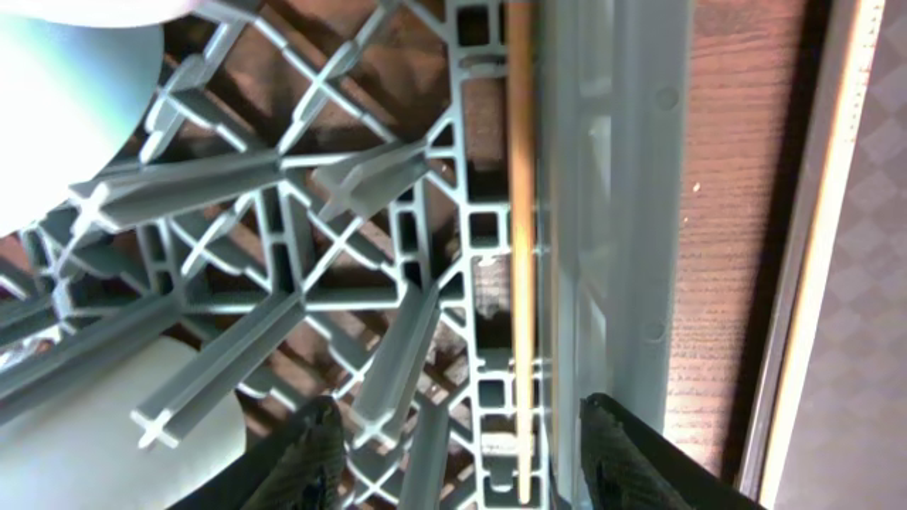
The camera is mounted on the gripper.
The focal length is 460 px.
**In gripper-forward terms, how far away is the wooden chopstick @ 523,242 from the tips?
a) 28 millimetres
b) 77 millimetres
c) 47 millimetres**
b

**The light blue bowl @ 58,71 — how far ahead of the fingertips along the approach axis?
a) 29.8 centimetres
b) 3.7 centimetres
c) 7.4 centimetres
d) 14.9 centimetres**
b

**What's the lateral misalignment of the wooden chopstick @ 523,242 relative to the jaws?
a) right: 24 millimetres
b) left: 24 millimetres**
a

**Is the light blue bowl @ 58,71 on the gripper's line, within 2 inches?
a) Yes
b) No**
b

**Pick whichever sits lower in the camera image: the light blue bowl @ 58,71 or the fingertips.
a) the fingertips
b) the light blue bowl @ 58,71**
a

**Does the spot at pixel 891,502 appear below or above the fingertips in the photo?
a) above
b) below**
b

